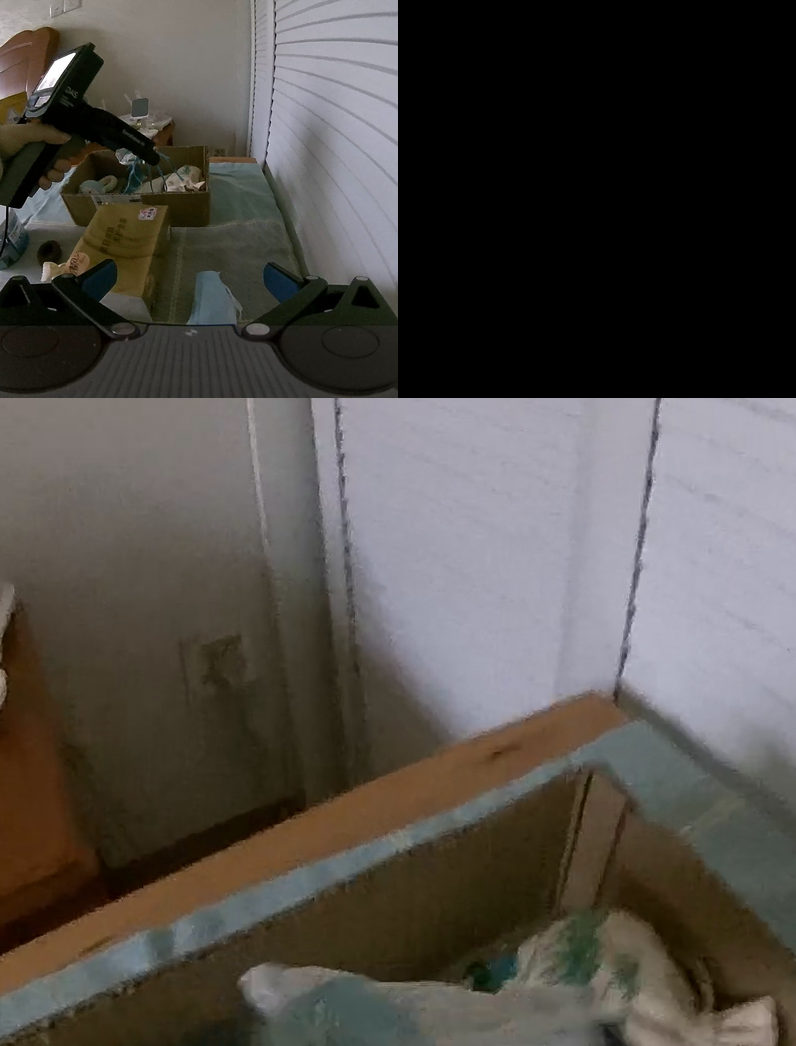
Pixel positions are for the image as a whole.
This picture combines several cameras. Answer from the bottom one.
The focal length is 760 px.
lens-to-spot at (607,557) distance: 387 millimetres
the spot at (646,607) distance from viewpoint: 384 millimetres
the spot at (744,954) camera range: 193 millimetres
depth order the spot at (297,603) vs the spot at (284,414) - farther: the spot at (297,603)
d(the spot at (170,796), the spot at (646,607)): 705 millimetres
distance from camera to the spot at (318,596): 871 millimetres
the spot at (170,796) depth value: 930 millimetres
